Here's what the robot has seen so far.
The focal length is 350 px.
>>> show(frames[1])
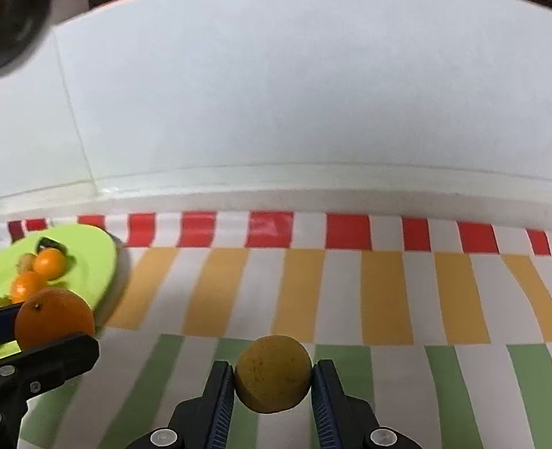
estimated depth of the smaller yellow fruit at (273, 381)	10.4 cm
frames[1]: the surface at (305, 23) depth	26.7 cm
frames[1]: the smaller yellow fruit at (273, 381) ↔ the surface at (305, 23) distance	27.7 cm
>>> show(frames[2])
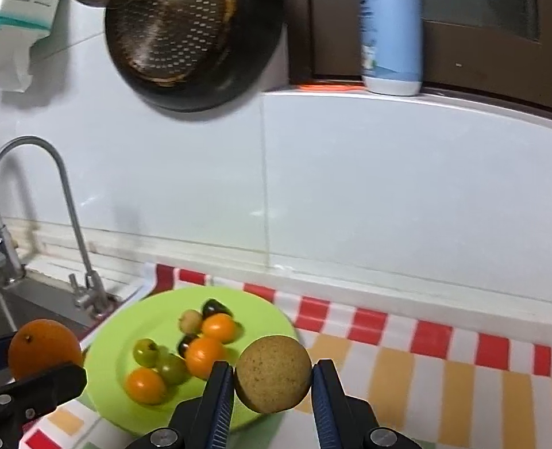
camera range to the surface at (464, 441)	23.0 cm
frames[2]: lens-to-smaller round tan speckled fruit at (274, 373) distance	10.5 cm
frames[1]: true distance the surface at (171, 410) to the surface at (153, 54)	29.7 cm
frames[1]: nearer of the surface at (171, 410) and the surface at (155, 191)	the surface at (171, 410)
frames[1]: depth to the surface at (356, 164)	33.5 cm
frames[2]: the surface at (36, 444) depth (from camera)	22.3 cm
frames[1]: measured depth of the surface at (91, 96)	31.5 cm
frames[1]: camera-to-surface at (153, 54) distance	29.0 cm
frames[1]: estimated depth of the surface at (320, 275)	29.5 cm
